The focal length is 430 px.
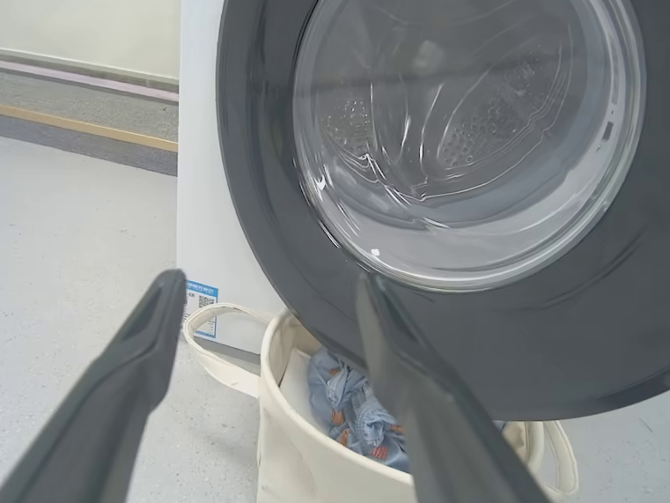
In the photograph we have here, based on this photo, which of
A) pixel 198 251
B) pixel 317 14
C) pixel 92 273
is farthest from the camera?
pixel 92 273

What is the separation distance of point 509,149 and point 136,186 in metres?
1.054

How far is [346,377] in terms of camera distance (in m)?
0.525

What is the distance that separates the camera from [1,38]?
1.451 metres

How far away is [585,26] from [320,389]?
19.07 inches

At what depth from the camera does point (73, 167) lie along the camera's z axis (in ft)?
4.060

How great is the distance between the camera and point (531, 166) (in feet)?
1.714

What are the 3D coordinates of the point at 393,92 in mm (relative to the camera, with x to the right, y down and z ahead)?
(68, -188, 518)

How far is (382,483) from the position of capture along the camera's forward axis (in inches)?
16.26

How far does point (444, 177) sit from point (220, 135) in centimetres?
28.2

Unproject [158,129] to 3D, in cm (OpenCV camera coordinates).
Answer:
(-55.8, -38.6, 130.3)

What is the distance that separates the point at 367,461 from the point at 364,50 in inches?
16.87

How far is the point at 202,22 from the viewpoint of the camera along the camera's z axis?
0.466 m

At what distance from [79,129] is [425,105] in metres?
1.179

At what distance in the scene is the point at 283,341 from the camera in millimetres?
579

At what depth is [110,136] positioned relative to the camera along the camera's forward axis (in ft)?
4.128

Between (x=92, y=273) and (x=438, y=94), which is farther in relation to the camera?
(x=92, y=273)

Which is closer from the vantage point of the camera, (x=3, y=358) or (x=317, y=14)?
(x=317, y=14)

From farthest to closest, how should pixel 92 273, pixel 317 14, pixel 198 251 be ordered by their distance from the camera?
pixel 92 273 > pixel 198 251 > pixel 317 14

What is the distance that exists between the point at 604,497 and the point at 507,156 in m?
0.535

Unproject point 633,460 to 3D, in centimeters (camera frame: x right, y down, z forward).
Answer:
(48.0, 33.7, 74.8)

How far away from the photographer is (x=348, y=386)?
0.520 m
